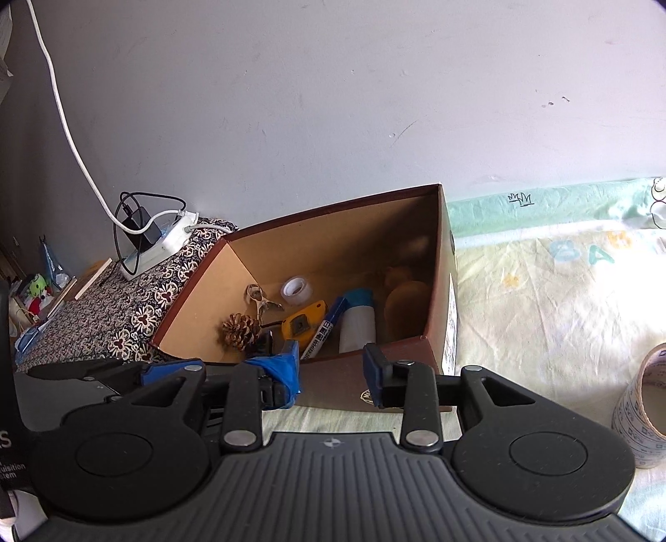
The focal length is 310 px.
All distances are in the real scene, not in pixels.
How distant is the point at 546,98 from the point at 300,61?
0.30 metres

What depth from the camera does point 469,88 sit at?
286 millimetres

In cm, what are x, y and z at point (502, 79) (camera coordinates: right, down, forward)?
(19.1, -21.9, 26.4)

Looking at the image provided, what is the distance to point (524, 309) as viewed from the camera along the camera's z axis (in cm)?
27.5

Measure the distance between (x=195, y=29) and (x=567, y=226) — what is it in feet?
1.89

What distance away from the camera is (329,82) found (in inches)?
13.12

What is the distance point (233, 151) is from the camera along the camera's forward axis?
441 millimetres

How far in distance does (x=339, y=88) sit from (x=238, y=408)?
1.229 feet

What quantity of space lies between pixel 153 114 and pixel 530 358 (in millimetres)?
641

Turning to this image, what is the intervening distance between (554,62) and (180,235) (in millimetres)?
597

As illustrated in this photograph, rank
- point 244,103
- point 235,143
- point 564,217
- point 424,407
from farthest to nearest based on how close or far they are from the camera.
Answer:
point 235,143, point 244,103, point 564,217, point 424,407

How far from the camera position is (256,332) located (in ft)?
1.32

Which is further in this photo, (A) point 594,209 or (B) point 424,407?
(A) point 594,209

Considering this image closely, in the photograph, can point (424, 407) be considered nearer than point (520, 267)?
Yes

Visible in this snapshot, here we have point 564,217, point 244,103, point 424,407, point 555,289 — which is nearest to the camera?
point 424,407

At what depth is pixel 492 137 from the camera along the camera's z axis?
0.32m

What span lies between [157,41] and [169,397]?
528 millimetres

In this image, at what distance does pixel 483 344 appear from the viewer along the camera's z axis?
272 millimetres

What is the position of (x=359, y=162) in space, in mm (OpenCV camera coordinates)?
(33, -148, 399)

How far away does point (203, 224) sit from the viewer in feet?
1.62

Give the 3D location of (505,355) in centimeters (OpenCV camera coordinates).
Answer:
(15.9, 7.7, 25.1)

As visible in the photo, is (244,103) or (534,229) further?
(244,103)

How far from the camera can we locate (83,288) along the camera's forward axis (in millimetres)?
724
